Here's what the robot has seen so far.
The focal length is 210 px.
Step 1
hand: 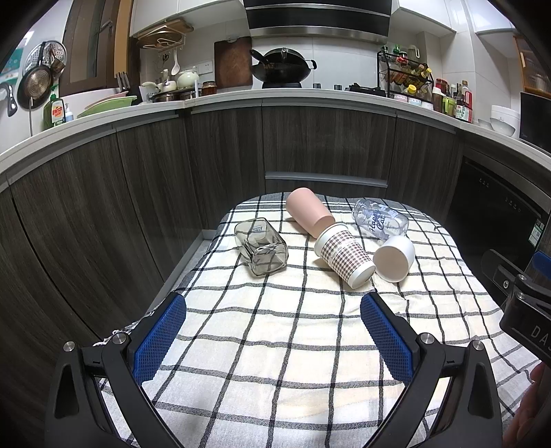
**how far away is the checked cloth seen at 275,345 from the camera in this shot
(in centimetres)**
Approximately 23.8 cm.

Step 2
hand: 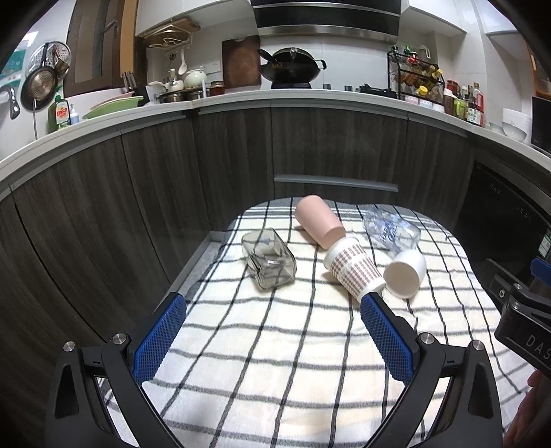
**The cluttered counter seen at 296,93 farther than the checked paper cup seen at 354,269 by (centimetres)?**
I'd say 41.2 cm.

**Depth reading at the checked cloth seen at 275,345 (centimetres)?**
Somewhere near 24.9 cm.

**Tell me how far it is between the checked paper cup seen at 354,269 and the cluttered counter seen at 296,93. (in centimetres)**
approx 73.6 cm

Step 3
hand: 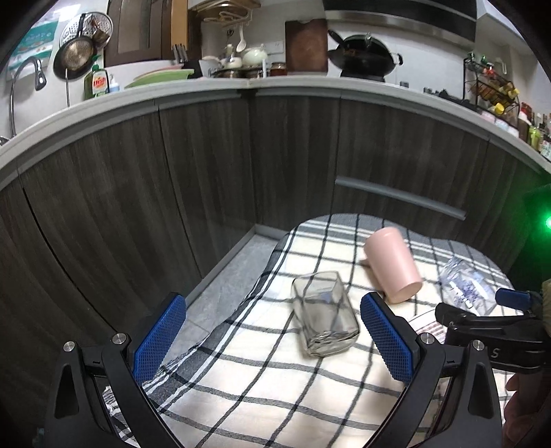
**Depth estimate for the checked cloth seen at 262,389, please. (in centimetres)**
Depth: 19.1 cm.

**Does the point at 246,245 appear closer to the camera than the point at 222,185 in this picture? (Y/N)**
N

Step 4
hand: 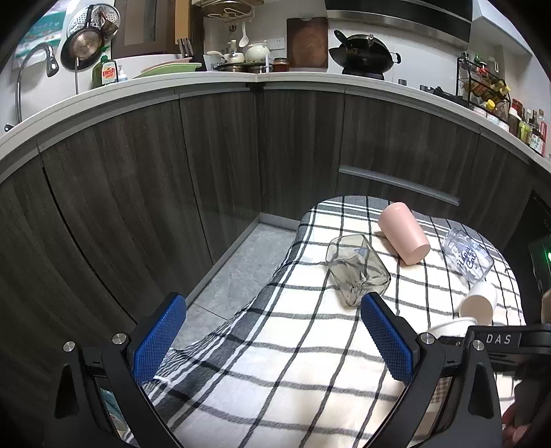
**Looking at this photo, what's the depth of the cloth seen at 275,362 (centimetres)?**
Depth: 20.9 cm.

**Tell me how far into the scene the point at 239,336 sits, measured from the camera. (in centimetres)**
Around 23.2 cm.

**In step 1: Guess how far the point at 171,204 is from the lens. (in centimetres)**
Its depth is about 87.0 cm.

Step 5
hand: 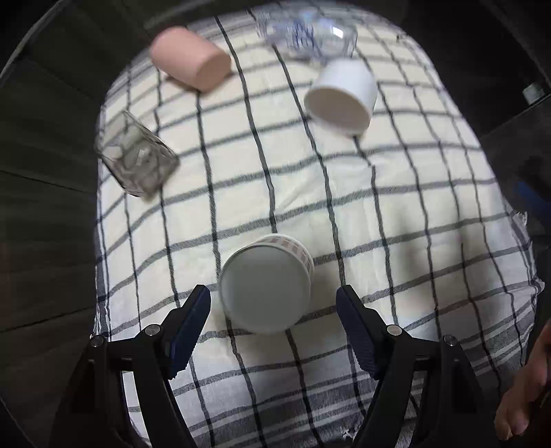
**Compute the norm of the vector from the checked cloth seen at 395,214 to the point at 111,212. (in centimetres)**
Best guess: 35.4 cm.

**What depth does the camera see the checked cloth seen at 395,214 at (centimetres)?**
19.9 cm, roughly.

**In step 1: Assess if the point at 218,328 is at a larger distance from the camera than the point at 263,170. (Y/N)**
N

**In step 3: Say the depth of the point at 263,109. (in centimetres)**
76.6 cm from the camera.

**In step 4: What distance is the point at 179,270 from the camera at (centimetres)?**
Looks like 67.1 cm.

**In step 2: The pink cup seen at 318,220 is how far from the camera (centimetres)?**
Maybe 40.4 cm.

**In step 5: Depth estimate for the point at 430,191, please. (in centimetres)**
The point at 430,191 sits about 19.5 cm away.

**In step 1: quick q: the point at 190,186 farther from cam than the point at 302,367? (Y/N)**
Y

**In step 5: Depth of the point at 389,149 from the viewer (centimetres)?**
That's 20.1 cm.

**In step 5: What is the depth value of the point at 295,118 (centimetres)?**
The camera is 21.2 cm from the point at 295,118.

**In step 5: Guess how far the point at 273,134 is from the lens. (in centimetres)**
Roughly 21.4 cm.

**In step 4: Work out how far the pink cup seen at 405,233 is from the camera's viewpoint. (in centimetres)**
Approximately 32.1 cm.

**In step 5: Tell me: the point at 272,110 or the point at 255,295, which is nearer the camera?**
Should be the point at 255,295.

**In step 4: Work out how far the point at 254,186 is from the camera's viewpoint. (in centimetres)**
Maybe 103.4 cm.

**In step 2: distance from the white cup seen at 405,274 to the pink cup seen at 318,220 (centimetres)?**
About 19.2 cm, straight-line.

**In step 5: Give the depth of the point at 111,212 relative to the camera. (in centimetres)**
Somewhere near 22.8 cm.

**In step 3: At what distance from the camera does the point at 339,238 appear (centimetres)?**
I'd estimate 40.9 cm.

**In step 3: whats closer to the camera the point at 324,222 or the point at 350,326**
The point at 350,326 sits closer.

